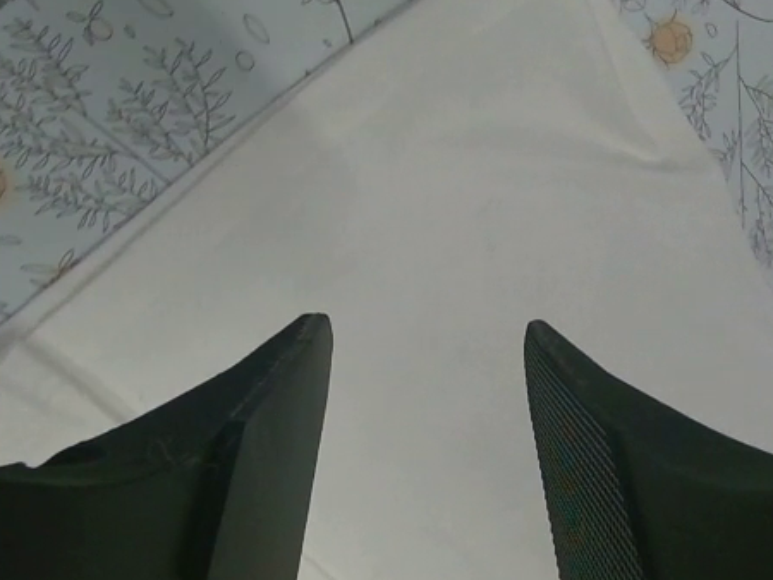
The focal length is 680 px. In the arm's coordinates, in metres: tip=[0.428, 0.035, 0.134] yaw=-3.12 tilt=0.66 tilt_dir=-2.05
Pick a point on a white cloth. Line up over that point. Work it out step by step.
White cloth: pixel (488, 170)
Where the gripper would land: (317, 212)
Gap right in the image ≈ 0.069 m
Gap up in the image ≈ 0.012 m
Image right, in the arm's axes = (cos(yaw), sin(yaw)) = (cos(-3.12), sin(-3.12)) = (-1.000, -0.022)
Image up, in the arm's axes = (-sin(yaw), cos(yaw)) = (0.022, -1.000)
Move = gap right × image right + gap up × image up = 0.069 × (-1.000, -0.022) + 0.012 × (0.022, -1.000) = (-0.069, -0.014) m
New position = tip + move = (0.428, 0.035) + (-0.069, -0.014) = (0.359, 0.021) m
Length of the move = √((-0.069)² + (-0.014)²) = 0.070 m
Lined up already (within 0.02 m)? 0.070 ≥ 0.02, so no
